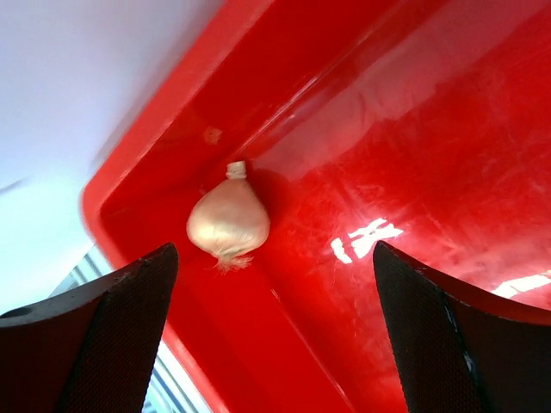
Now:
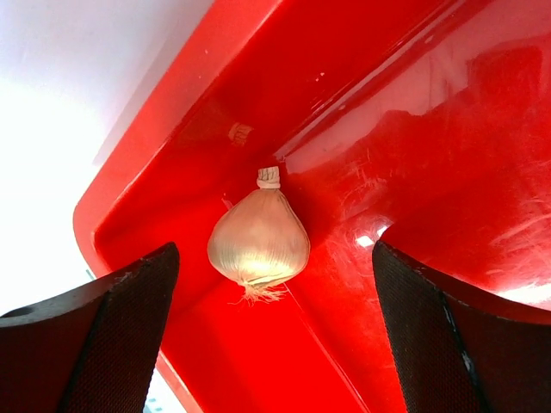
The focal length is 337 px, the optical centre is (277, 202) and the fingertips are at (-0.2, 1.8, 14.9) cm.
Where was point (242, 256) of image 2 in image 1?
[215, 233]
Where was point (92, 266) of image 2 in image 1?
[96, 240]
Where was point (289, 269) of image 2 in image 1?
[253, 242]
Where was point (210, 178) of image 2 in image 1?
[188, 171]
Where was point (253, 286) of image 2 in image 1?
[224, 256]
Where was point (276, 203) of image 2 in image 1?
[242, 190]
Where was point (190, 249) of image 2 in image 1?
[172, 227]
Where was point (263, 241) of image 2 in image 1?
[232, 220]
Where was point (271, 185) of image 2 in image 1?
[238, 176]
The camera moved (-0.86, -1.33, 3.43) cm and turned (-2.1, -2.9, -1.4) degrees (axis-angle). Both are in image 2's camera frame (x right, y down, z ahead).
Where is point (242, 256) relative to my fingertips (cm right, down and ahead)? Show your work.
In image 1: (215, 233)
Lens distortion: small
Corrected for the turn = (215, 233) rotated by (2.1, 2.9, 1.4) degrees = (232, 219)
Shift in y = 219 - 256 = -37 px
Pixels from centre = 219 - 202 = 17 px
Depth = (focal length * move down - pixels from centre * move ahead) / shift = (337 * (-1.33) - 17 * 3.43) / (-37) = (-448.21 - 58.31) / (-37) = -506.52 / (-37) = 13.7 cm
Right of the camera = (x - centre x) * depth / focal length = (242 - 277) * 13.7 / 337 = -1.4 cm
Down from the camera = (y - centre y) * depth / focal length = (256 - 202) * 13.7 / 337 = 2.2 cm
From the fingertips = (right, down, depth) - fingertips = (-1.4, 2.2, 13.7) - (-0.2, 1.8, 14.9) = (-1.2, 0.4, -1.2) cm
Is that point where the fingertips would close? yes
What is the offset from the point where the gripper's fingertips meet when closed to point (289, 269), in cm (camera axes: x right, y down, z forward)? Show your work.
In image 1: (253, 242)
Lens distortion: small
Corrected for the turn = (253, 242) rotated by (2.1, 2.9, 1.4) degrees = (269, 229)
Shift in y = 229 - 269 = -40 px
Pixels from centre = 229 - 202 = 27 px
Depth = (focal length * move down - pixels from centre * move ahead) / shift = (337 * (-1.33) - 27 * 3.43) / (-40) = (-448.21 - 92.61) / (-40) = -540.82 / (-40) = 13.5 cm
Right of the camera = (x - centre x) * depth / focal length = (289 - 277) * 13.5 / 337 = 0.5 cm
Down from the camera = (y - centre y) * depth / focal length = (269 - 202) * 13.5 / 337 = 2.7 cm
From the fingertips = (right, down, depth) - fingertips = (0.5, 2.7, 13.5) - (-0.2, 1.8, 14.9) = (0.7, 0.9, -1.4) cm
Is that point where the fingertips would close? yes
